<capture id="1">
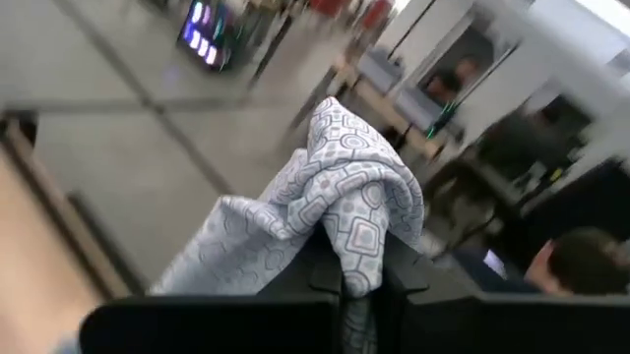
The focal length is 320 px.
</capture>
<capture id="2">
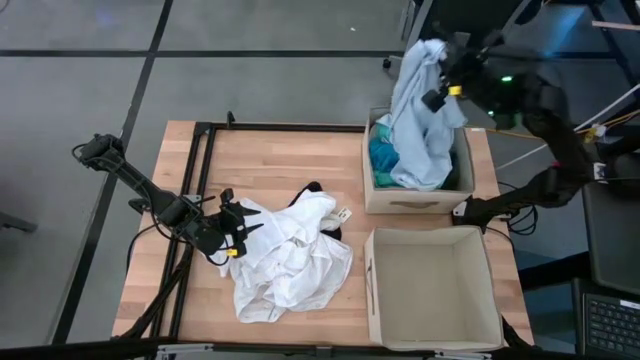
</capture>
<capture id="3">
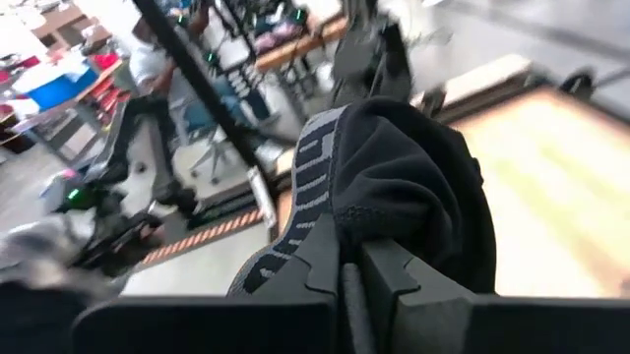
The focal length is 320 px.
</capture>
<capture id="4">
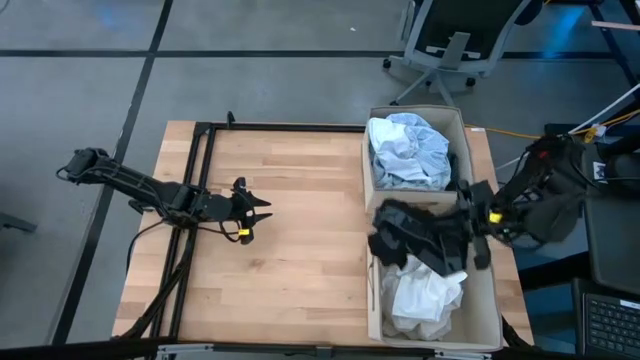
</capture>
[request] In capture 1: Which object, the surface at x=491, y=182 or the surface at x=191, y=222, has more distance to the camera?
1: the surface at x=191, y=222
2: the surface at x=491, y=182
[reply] 2
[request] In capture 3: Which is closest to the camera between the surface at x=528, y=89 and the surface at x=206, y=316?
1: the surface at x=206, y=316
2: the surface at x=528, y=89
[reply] 1
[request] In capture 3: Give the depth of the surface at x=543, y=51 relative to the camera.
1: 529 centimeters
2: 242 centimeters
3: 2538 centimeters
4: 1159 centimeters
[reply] 2
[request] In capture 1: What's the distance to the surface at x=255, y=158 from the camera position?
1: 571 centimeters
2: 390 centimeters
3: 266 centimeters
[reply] 3
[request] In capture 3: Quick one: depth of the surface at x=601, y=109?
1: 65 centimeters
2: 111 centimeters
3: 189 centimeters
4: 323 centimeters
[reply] 1
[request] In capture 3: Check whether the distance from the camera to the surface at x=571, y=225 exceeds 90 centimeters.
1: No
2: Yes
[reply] 1
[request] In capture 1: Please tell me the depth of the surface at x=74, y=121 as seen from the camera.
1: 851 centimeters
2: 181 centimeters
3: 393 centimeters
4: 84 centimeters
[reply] 2
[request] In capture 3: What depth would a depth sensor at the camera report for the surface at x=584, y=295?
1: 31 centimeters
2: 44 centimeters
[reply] 2
